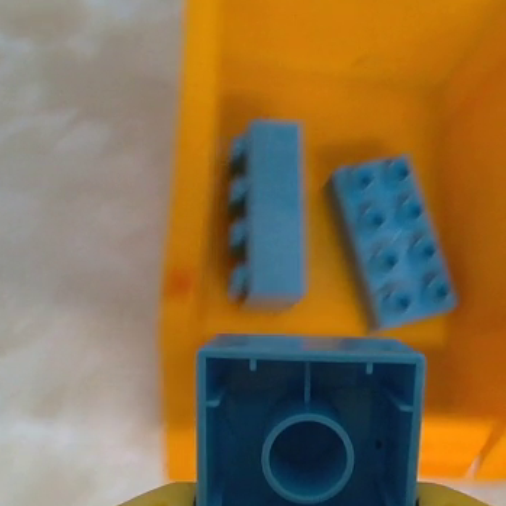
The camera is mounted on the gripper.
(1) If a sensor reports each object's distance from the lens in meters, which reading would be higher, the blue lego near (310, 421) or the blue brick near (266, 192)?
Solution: The blue brick.
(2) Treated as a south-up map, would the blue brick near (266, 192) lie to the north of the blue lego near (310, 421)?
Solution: No.
